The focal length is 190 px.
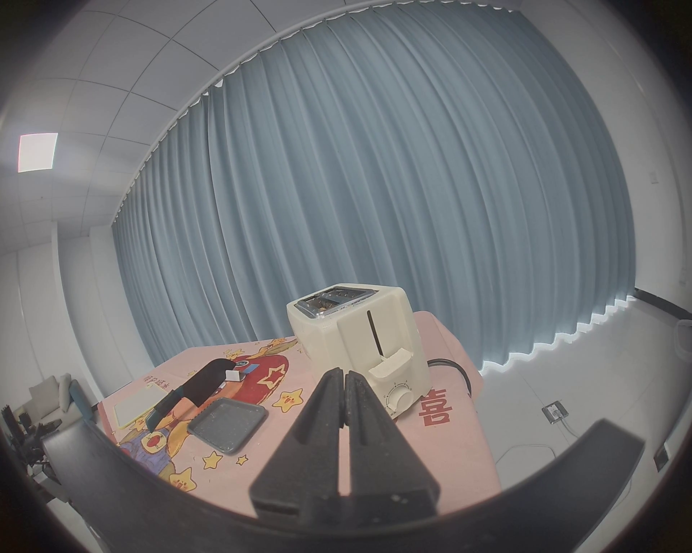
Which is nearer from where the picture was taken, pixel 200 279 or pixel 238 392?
pixel 238 392

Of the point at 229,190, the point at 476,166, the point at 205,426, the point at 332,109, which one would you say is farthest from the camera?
the point at 229,190

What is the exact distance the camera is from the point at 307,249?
1.058 m

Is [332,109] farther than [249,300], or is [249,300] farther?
[249,300]

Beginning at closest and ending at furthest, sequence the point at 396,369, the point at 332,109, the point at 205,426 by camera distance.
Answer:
1. the point at 396,369
2. the point at 205,426
3. the point at 332,109

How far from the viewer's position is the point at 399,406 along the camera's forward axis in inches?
7.35

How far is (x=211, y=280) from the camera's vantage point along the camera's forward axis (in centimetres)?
130.7

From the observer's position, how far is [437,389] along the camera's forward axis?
0.740ft

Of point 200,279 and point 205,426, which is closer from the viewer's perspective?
point 205,426

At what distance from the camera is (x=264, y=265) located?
1164 mm

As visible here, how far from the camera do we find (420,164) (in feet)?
2.813

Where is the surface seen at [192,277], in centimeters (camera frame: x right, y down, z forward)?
(-137.2, 1.4, 138.2)

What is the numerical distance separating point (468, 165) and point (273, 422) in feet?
4.148

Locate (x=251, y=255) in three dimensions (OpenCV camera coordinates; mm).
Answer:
(-638, -140, 1172)

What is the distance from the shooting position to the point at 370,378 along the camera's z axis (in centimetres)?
18.5

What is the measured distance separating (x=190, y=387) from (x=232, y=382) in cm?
10.8

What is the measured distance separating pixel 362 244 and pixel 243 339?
117.8 cm

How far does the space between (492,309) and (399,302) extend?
42.66 inches

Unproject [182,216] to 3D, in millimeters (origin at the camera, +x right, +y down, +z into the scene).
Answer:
(-1417, -523, 1261)

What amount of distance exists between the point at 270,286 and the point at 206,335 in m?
1.026

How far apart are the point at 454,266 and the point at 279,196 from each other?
1080mm

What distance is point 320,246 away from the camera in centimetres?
104.5

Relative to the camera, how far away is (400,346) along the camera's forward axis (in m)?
0.205
